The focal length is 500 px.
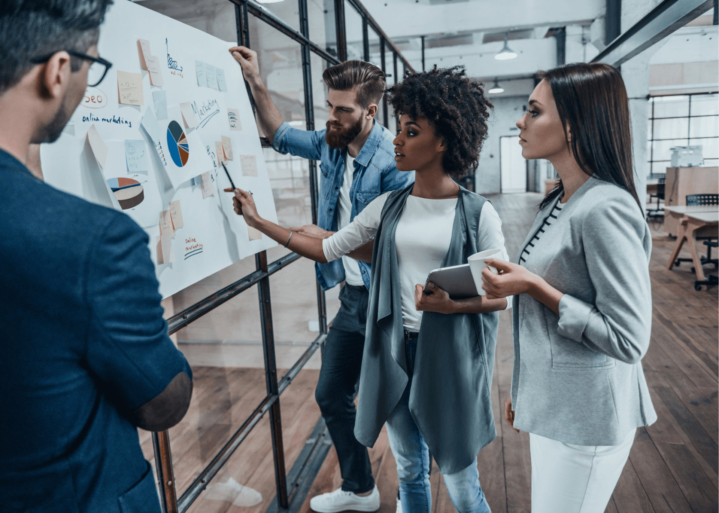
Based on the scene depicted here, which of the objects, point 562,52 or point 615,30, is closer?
point 615,30

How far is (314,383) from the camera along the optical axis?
3.01 metres

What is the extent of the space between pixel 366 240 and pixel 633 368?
86 centimetres

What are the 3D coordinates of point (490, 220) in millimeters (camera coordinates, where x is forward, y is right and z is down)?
(1453, 381, -106)

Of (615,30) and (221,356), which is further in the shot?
(615,30)

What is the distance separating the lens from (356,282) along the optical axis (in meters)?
1.94

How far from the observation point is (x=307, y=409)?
2814 millimetres

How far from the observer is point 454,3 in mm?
6672

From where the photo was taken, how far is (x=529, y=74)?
37.3ft

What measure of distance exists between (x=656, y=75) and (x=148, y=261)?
14106 mm

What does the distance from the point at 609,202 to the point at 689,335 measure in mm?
3700

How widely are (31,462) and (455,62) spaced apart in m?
11.3

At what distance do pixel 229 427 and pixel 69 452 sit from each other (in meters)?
1.33

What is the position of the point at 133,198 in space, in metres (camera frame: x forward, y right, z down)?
(1.04, -0.47, -0.12)

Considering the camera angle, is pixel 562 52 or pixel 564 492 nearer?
pixel 564 492

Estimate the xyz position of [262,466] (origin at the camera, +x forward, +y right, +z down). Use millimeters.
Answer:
(2111, -411, 888)

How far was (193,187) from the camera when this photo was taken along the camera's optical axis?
1286mm

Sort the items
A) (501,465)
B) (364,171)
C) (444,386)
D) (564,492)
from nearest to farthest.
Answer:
(564,492)
(444,386)
(364,171)
(501,465)

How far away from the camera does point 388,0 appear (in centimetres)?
675

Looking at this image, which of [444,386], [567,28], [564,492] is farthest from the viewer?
[567,28]

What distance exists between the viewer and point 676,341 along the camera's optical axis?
3.84 m

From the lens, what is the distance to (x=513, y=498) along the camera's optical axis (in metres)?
2.11

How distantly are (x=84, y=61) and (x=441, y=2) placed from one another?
6993mm
